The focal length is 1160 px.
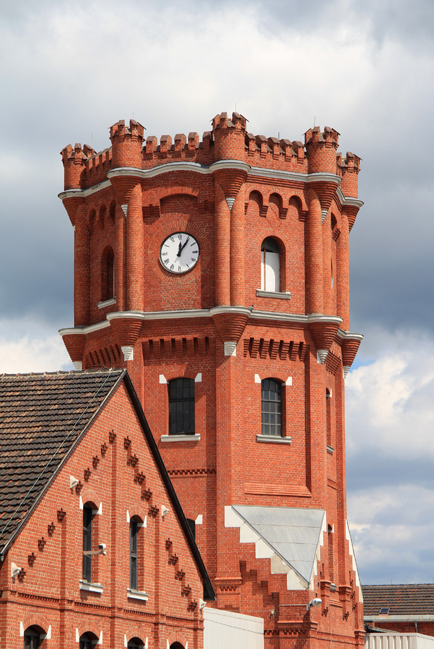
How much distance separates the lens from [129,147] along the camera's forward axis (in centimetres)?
4984

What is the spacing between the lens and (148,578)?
112 feet

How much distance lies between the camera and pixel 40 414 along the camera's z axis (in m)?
30.6

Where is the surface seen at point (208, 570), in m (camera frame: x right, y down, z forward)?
(-0.35, 9.75, 45.94)

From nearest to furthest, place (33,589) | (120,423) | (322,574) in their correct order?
(33,589) → (120,423) → (322,574)

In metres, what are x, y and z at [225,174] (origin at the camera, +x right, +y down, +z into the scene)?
(0.37, -6.27, 48.56)

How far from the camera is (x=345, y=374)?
54000 millimetres

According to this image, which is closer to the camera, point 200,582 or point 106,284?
point 200,582

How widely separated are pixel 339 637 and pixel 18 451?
83.0ft

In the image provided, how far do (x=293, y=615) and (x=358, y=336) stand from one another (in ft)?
48.0

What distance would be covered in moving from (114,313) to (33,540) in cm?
2216

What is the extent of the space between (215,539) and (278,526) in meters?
2.59

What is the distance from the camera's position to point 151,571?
34.3 meters

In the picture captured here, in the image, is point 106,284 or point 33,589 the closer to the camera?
point 33,589

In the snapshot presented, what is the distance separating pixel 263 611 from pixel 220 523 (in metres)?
3.87

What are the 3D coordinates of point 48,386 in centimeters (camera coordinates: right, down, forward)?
(-465, 170, 3200)

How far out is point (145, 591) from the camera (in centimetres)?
3384

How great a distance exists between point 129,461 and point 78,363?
19602mm

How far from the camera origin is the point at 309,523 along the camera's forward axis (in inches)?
1875

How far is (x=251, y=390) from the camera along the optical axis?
4828cm

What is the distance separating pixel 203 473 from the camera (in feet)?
155

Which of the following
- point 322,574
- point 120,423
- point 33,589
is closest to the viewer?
point 33,589

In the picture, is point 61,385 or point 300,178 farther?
point 300,178
